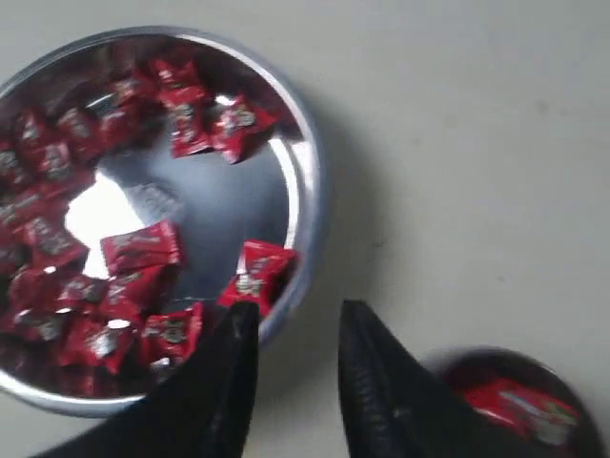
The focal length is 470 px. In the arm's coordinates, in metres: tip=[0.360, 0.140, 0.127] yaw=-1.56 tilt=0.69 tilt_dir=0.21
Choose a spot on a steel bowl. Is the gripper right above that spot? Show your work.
Steel bowl: pixel (270, 197)
Going straight down, the gripper lands at: (341, 350)
Offset right in the picture ≈ -0.043 m
Offset up in the picture ≈ 0.090 m
Picture right, in the arm's axes = (cos(yaw), sin(yaw)) = (cos(-1.56), sin(-1.56)) = (0.011, -1.000)
Picture up, in the arm's axes = (-sin(yaw), cos(yaw)) = (1.000, 0.011)
Move = offset right × picture right + offset up × picture up = -0.043 × (0.011, -1.000) + 0.090 × (1.000, 0.011) = (0.090, 0.044) m
Goal = tip + move = (0.360, 0.140) + (0.090, 0.044) = (0.450, 0.184) m
Length of the move = √(0.090² + 0.044²) = 0.100 m
Lined up (within 0.02 m)? 0.100 ≥ 0.02, so no
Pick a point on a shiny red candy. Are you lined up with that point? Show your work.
Shiny red candy: pixel (242, 119)
Going straight down, the gripper lands at: (341, 350)
Offset right in the picture ≈ -0.060 m
Offset up in the picture ≈ 0.139 m
Picture right, in the arm's axes = (cos(yaw), sin(yaw)) = (cos(-1.56), sin(-1.56)) = (0.011, -1.000)
Picture up, in the arm's axes = (-sin(yaw), cos(yaw)) = (1.000, 0.011)
Move = offset right × picture right + offset up × picture up = -0.060 × (0.011, -1.000) + 0.139 × (1.000, 0.011) = (0.138, 0.062) m
Goal = tip + move = (0.360, 0.140) + (0.138, 0.062) = (0.498, 0.202) m
Length of the move = √(0.138² + 0.062²) = 0.151 m
Lined up (within 0.02 m)? 0.151 ≥ 0.02, so no
